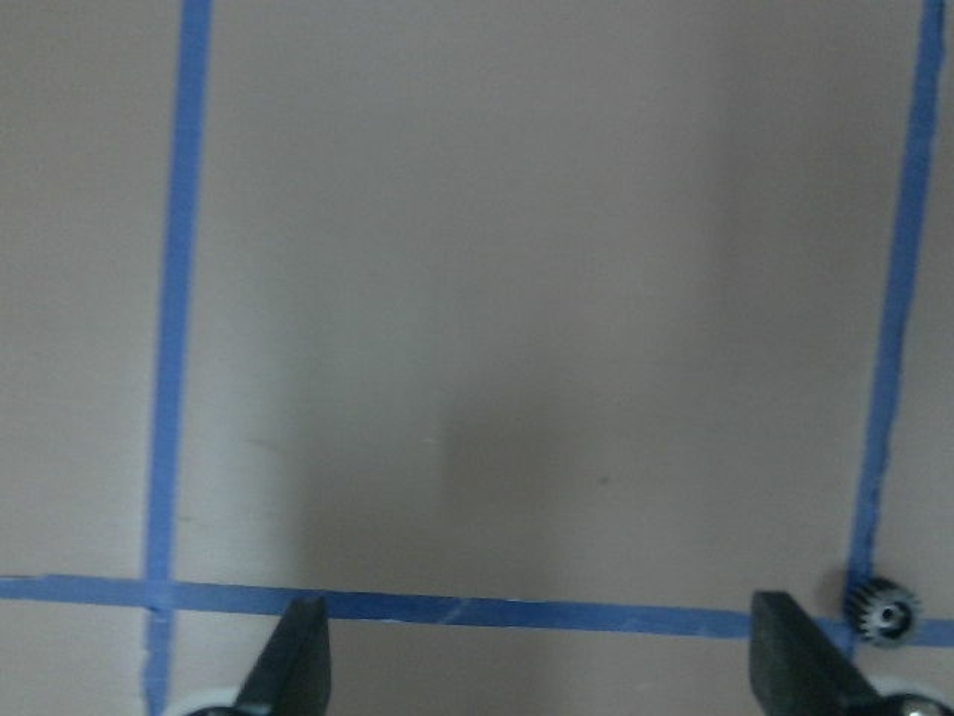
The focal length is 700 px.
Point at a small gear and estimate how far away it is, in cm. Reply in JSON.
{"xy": [883, 610], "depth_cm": 25.6}
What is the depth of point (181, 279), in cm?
25.0
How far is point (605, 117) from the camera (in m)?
0.238
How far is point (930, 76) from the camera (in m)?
0.242
